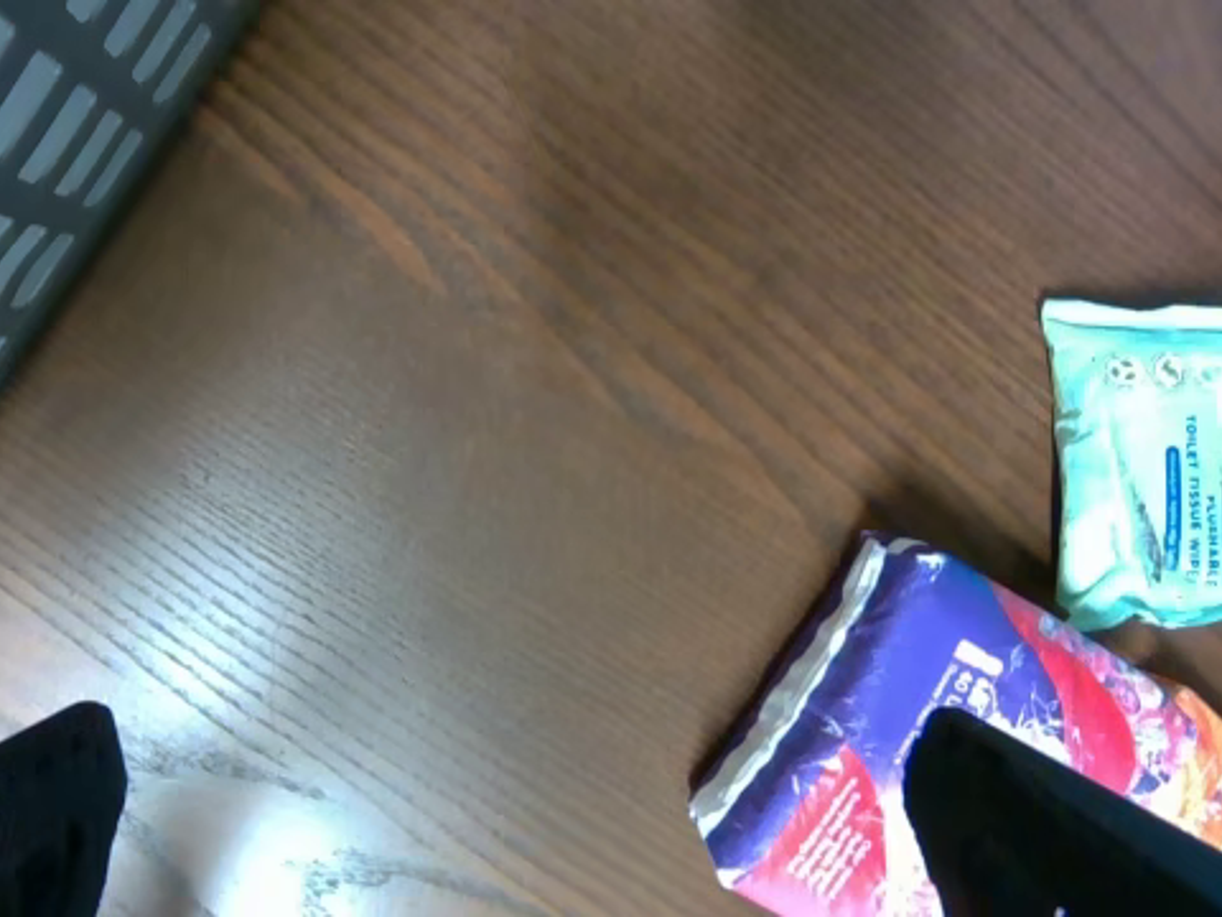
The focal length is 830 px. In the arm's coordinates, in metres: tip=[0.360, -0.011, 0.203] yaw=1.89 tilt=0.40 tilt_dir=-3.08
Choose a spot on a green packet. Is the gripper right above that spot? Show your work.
Green packet: pixel (1169, 370)
Going straight down, the gripper lands at: (447, 511)
Offset right in the image ~ 0.255 m
Offset up in the image ~ 0.054 m
Image right, in the arm's axes = (cos(yaw), sin(yaw)) = (cos(1.89), sin(1.89)) = (-0.314, 0.949)
Image up, in the arm's axes = (-sin(yaw), cos(yaw)) = (-0.949, -0.314)
Move = offset right * image right + offset up * image up = 0.255 * (-0.314, 0.949) + 0.054 * (-0.949, -0.314) = (-0.131, 0.225) m
Target = tip + move = (0.360, -0.011) + (-0.131, 0.225) = (0.229, 0.214) m
Distance to move = sqrt((-0.131)**2 + 0.225**2) = 0.260 m
Lined up (within 0.02 m)? 0.260 >= 0.02, so no
